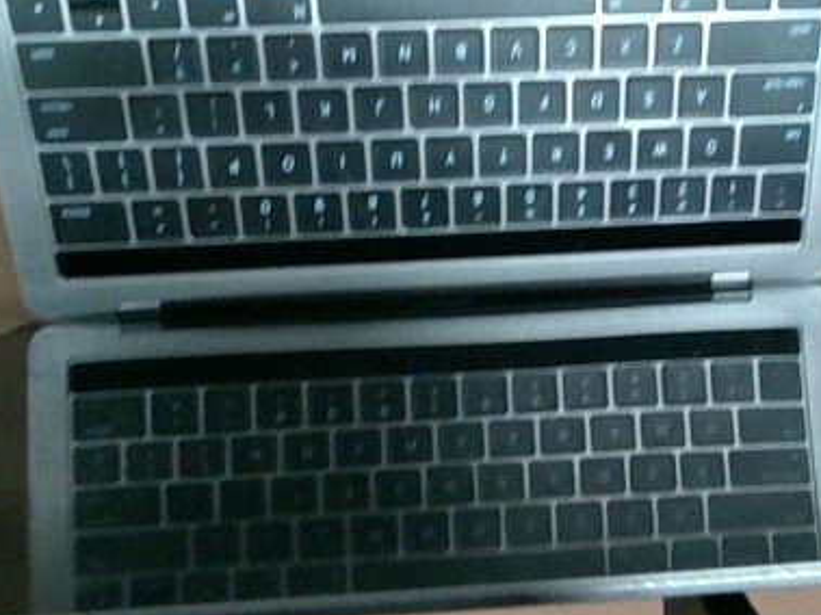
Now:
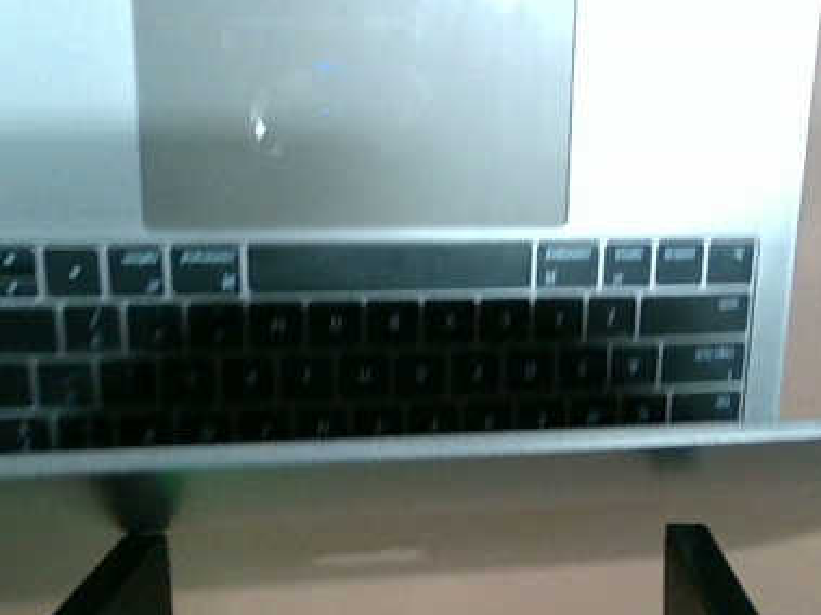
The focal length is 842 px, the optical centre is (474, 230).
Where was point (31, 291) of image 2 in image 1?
[117, 24]
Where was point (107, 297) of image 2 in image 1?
[186, 29]
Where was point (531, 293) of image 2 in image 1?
[597, 20]
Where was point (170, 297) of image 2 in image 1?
[245, 28]
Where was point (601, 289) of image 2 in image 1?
[667, 15]
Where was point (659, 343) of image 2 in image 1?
[727, 72]
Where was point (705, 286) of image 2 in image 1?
[775, 12]
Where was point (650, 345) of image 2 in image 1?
[719, 74]
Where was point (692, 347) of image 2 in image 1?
[761, 76]
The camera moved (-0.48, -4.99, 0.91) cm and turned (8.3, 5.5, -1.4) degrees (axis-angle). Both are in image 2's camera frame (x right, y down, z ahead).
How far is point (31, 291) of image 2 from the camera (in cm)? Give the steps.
Match in image 1: (117, 24)
Lens distortion: small
With the camera's turn undone = (117, 24) rotated by (-8.3, -5.5, 1.4) degrees = (32, 134)
Shift in y = 134 - 291 = -157 px
Pixels from centre = 134 - 230 = -96 px
Depth = (focal length * move down - pixels from centre * move ahead) / shift = (842 * (-4.99) - (-96) * 0.91) / (-157) = (-4201.58 - (-87.36)) / (-157) = -4114.22 / (-157) = 26.2 cm
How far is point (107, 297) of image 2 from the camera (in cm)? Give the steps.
Match in image 1: (186, 29)
Lens distortion: small
With the camera's turn undone = (186, 29) rotated by (-8.3, -5.5, 1.4) degrees = (104, 141)
Shift in y = 141 - 297 = -156 px
Pixels from centre = 141 - 230 = -89 px
Depth = (focal length * move down - pixels from centre * move ahead) / shift = (842 * (-4.99) - (-89) * 0.91) / (-156) = (-4201.58 - (-80.99)) / (-156) = -4120.59 / (-156) = 26.4 cm
